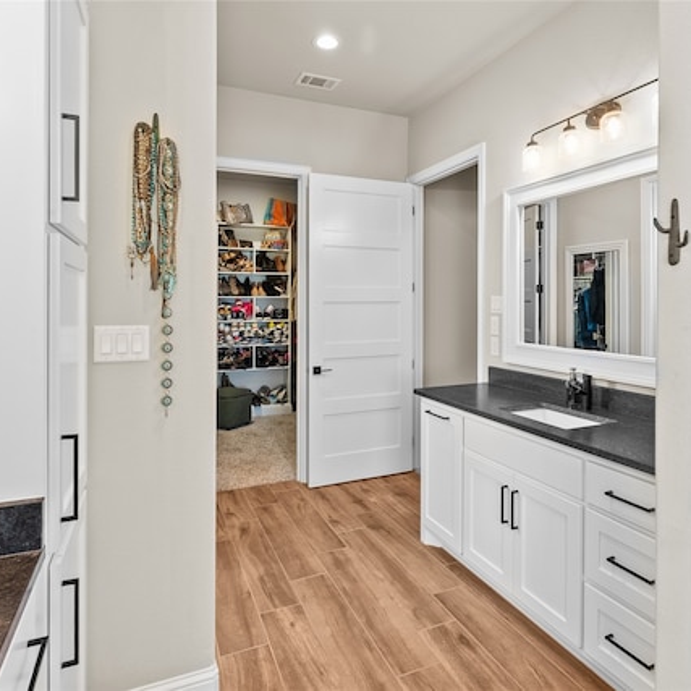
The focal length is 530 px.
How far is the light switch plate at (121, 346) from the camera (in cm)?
158.2
